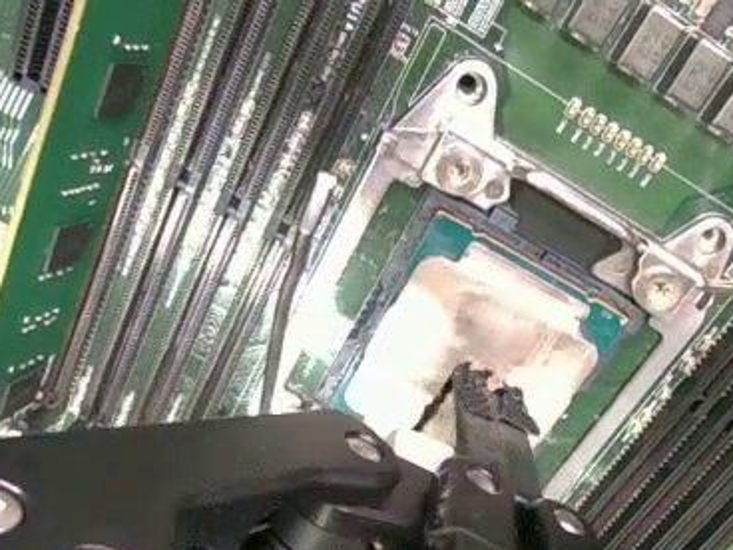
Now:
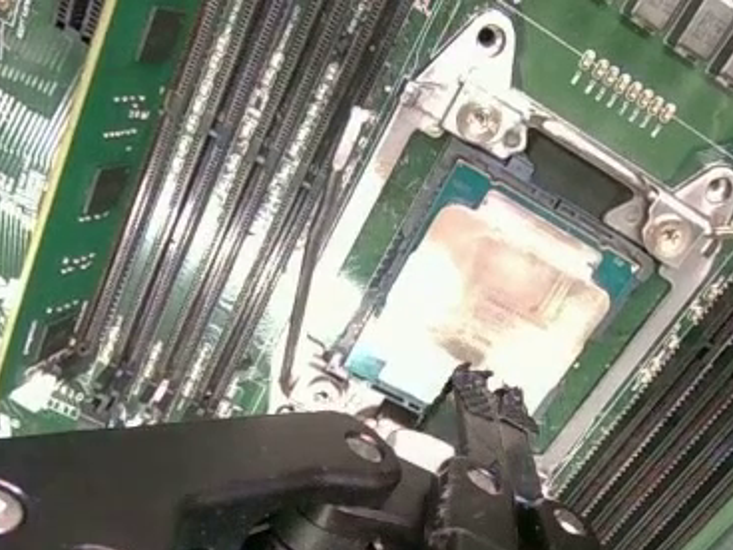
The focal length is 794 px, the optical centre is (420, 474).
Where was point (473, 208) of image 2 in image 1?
[454, 260]
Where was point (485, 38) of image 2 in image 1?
[465, 86]
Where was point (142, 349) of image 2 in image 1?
[113, 401]
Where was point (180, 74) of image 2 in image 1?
[146, 123]
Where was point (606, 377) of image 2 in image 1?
[595, 428]
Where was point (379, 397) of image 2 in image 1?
hidden
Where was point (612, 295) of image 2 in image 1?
[600, 348]
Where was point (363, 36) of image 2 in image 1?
[337, 85]
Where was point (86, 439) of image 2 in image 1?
on the gripper
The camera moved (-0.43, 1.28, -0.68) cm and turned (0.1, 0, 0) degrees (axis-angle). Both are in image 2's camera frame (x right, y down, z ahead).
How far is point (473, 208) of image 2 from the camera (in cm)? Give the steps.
Match in image 1: (454, 260)
Lens distortion: small
Without the rotation = (454, 260) rotated by (-0.1, 0, 0) degrees = (454, 261)
Shift in y = 261 − 208 = 53 px
Pixels from centre = 261 − 474 = -213 px
Depth = (focal length × move down − pixels from centre × move ahead) / shift = (794 × 1.28 − (-213) × (-0.68)) / 53 = (1016.32 − 144.84) / 53 = 871.48 / 53 = 16.4 cm
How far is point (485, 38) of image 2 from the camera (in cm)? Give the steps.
Match in image 1: (465, 86)
Lens distortion: small
Without the rotation = (465, 86) rotated by (-0.1, 0, 0) degrees = (465, 88)
Shift in y = 88 − 38 = 50 px
Pixels from centre = 88 − 474 = -386 px
Depth = (focal length × move down − pixels from centre × move ahead) / shift = (794 × 1.28 − (-386) × (-0.68)) / 50 = (1016.32 − 262.48) / 50 = 753.84 / 50 = 15.1 cm
